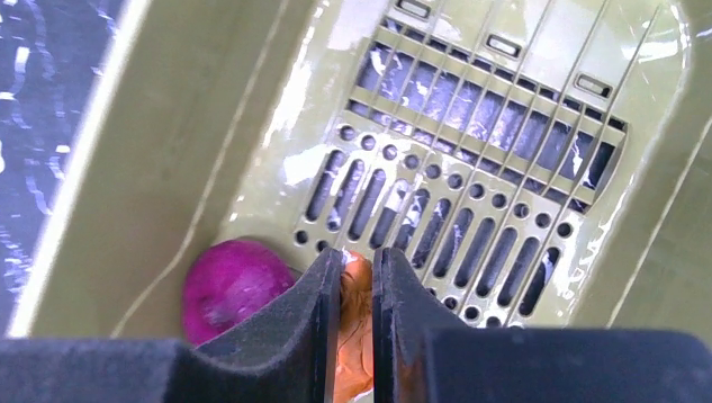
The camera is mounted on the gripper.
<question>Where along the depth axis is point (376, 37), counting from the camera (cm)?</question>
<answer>about 32.8 centimeters</answer>
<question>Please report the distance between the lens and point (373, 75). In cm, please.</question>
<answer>about 33.1 centimeters</answer>
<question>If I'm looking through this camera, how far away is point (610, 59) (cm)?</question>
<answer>about 30.9 centimeters</answer>
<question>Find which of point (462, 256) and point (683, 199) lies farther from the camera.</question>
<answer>point (462, 256)</answer>
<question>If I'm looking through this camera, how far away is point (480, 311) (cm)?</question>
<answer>about 33.3 centimeters</answer>
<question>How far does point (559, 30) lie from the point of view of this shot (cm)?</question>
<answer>about 31.2 centimeters</answer>
